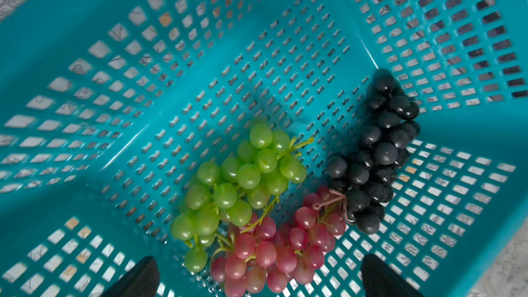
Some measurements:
- Need the left-right offset of the teal basket at pixel (51, 23) wrt the fingertips. Roughly is fine.
- Left: 7 centimetres.
- Given the gripper's current pointing direction, how far ahead of the fingertips is the teal basket at pixel (51, 23)? Roughly is fine.
- Approx. 2 centimetres.
- Which way in the onboard image, up or down, gets the tool pointing at the teal basket at pixel (51, 23)?
- Up.
